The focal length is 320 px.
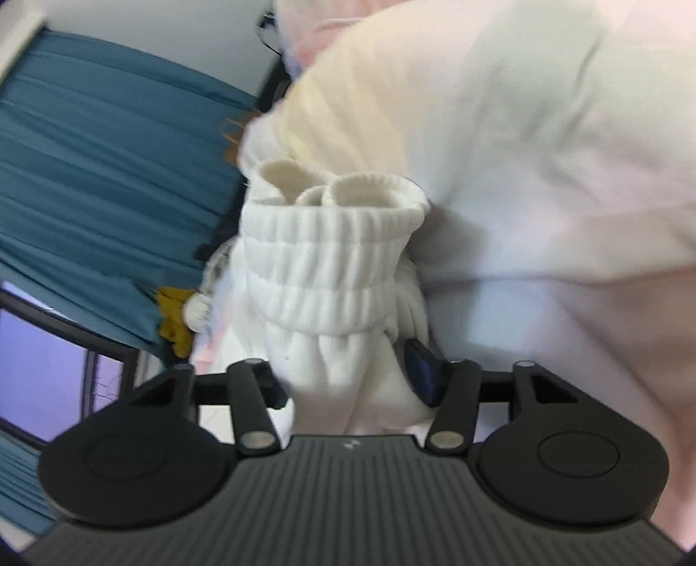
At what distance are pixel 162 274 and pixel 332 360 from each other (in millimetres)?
1676

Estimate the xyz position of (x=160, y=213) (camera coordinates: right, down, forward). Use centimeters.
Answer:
(-100.9, -30.5, 145.8)

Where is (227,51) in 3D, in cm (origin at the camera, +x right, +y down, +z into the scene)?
(-66.2, -115.3, 131.4)

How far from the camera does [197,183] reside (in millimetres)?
1556

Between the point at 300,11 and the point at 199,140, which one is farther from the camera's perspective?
the point at 199,140

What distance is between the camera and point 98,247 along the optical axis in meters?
1.276

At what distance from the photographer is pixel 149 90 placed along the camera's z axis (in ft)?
4.508

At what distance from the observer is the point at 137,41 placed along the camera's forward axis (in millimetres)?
1205

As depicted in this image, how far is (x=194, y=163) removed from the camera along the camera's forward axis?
1.545 m

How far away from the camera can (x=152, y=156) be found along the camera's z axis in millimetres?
1421

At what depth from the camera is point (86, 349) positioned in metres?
1.410

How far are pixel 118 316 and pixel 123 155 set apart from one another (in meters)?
0.850

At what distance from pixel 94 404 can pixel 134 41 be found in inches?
87.12

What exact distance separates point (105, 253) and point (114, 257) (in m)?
0.056

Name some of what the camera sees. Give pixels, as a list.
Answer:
- ribbed elastic cuff (331, 244)
- window (44, 362)

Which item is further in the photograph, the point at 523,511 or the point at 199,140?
the point at 199,140

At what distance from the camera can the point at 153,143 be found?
4.653 feet

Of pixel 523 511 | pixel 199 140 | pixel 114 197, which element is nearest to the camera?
pixel 523 511
